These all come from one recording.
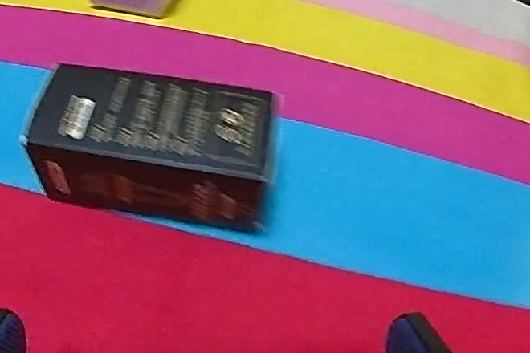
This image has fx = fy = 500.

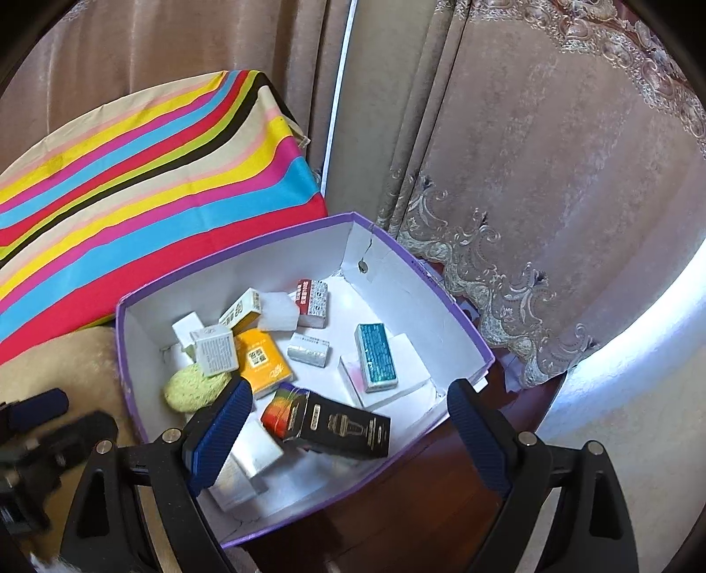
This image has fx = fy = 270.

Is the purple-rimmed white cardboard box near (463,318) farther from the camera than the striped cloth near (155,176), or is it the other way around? the striped cloth
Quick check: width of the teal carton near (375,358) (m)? about 0.034 metres
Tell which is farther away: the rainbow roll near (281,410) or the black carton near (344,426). the rainbow roll
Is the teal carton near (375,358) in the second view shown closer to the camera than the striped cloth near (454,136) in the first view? no
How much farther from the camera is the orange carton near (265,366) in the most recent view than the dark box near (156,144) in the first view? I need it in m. 0.123 metres
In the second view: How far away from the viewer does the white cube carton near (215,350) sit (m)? about 0.235 metres
